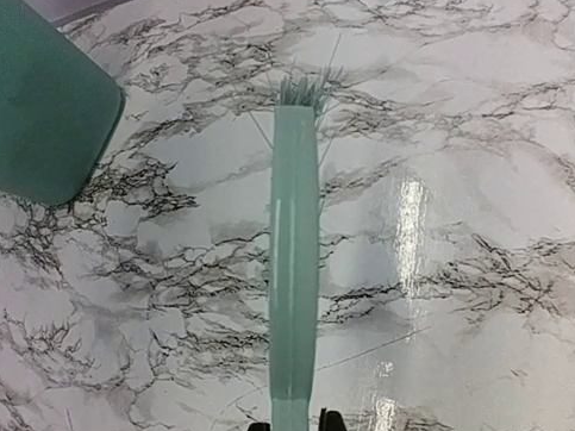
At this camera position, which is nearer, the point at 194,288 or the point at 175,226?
the point at 194,288

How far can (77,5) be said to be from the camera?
0.590 metres

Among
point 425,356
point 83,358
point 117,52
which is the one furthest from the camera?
point 117,52

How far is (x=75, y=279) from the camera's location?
0.429 m

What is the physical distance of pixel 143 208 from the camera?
1.376ft

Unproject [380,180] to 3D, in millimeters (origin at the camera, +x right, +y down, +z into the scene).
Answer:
(79, -30, 344)

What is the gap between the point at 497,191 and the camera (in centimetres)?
30.9

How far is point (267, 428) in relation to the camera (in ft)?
0.270

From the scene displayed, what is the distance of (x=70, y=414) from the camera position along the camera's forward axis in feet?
1.267

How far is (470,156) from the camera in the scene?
323mm

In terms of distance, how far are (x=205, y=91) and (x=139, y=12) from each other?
218mm

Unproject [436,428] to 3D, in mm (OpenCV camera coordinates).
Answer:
(117, 164, 276)

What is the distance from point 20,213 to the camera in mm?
496

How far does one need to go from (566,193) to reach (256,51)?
33.7 centimetres

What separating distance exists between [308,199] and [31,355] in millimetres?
507

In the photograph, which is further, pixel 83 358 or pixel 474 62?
pixel 83 358

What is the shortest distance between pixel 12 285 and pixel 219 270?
33.1 cm

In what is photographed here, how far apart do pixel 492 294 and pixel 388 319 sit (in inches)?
3.37

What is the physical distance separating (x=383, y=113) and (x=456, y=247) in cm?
13.5

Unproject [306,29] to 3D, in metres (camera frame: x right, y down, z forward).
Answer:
(0.022, -0.201, 0.412)

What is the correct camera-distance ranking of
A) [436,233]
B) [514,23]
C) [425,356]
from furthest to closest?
[514,23], [436,233], [425,356]

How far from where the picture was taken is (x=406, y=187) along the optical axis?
335 millimetres

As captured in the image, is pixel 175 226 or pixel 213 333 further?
pixel 175 226
